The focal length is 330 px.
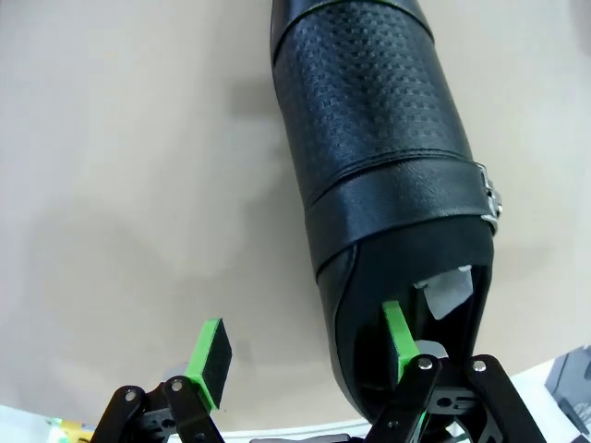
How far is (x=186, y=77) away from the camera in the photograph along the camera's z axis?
0.16 metres

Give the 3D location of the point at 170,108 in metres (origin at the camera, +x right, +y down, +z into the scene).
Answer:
(-0.067, -0.063, 0.163)

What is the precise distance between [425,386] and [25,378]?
317 mm

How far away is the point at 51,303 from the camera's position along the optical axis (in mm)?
187

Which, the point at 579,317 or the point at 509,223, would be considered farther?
the point at 579,317

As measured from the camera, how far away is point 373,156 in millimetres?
115

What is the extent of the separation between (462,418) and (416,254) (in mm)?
60

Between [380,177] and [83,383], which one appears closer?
[380,177]

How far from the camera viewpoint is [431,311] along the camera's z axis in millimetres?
138

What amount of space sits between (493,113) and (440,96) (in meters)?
0.10

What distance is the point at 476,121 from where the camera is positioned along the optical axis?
0.603ft

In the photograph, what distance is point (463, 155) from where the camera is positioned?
0.12 meters

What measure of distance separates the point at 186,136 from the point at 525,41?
23.4 cm

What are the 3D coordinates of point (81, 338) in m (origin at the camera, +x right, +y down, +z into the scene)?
(-0.155, 0.080, 0.198)

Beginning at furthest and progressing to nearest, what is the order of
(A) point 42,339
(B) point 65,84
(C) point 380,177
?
(A) point 42,339 → (B) point 65,84 → (C) point 380,177

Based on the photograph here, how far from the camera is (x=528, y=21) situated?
6.49 inches

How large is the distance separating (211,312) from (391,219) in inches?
5.41

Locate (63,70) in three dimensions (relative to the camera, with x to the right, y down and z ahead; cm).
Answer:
(-13.6, -9.1, 14.6)

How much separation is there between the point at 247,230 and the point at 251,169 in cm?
3.5

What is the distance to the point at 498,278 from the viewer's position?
222mm

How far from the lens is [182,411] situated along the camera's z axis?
0.09m

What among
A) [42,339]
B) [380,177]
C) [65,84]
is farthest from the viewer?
[42,339]

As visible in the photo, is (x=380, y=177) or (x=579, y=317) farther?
(x=579, y=317)
